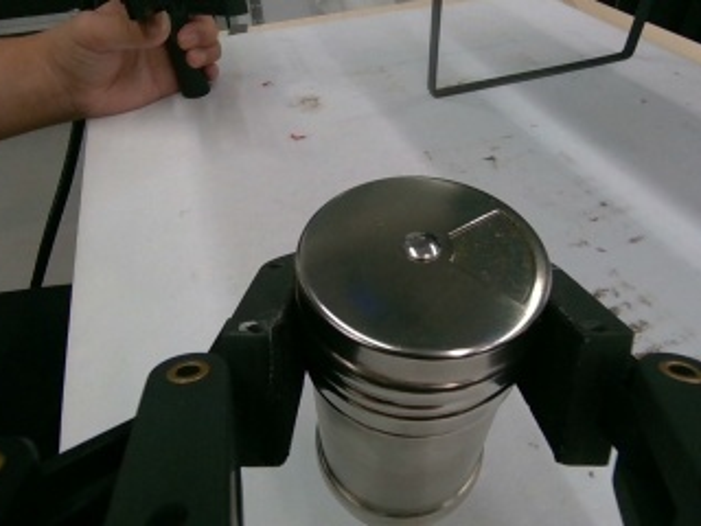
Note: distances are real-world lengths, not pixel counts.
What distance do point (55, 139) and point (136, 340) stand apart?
1919mm

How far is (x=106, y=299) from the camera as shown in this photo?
0.245 metres

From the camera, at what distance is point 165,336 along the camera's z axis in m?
0.226

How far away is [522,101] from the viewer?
373 millimetres

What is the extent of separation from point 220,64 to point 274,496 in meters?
0.400

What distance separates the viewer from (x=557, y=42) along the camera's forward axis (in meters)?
0.455

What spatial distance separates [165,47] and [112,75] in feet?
0.156

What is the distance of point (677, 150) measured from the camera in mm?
316

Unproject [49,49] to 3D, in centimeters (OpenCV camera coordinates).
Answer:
(-21.6, -15.3, 34.3)

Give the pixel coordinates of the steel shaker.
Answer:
(423, 286)

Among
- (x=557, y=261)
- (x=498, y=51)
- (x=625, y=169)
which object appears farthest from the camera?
(x=498, y=51)

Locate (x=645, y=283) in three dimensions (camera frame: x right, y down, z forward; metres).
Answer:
(0.147, 0.010, 0.233)

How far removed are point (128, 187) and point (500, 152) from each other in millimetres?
249

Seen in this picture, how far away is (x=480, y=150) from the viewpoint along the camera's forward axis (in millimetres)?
325

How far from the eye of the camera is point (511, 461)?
175 millimetres

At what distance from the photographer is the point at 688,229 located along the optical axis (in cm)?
25.9

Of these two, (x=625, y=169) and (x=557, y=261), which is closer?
(x=557, y=261)

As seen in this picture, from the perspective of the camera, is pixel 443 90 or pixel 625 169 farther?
pixel 443 90
